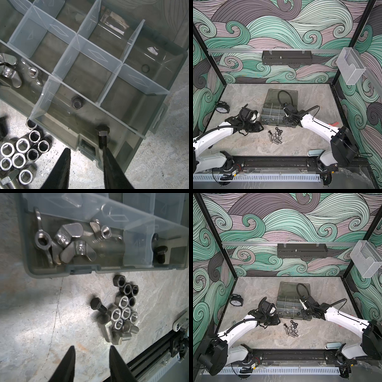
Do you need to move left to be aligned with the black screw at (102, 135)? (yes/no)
no

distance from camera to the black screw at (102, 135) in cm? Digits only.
16.9

